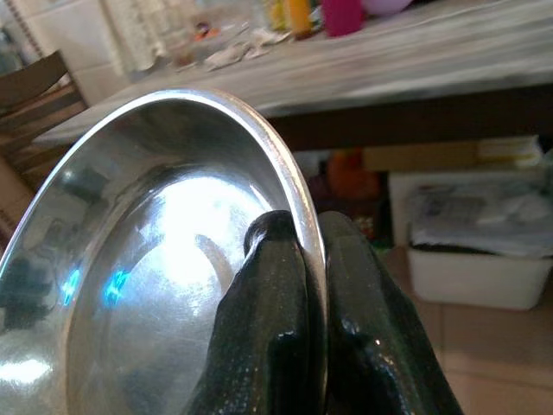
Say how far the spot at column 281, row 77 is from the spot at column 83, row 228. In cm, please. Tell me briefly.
I'd say 46.4 centimeters.
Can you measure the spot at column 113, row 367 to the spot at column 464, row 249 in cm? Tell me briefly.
Best guess: 83.9 centimeters.
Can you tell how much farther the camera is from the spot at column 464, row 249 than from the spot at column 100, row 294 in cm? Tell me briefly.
I'd say 65.0 centimeters.
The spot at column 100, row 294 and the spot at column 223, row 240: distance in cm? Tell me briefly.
~7.6 centimeters
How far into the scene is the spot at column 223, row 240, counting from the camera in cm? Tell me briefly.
It's roughly 13.8 centimeters from the lens.
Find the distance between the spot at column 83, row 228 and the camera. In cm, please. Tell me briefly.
Maybe 17.2 centimeters.
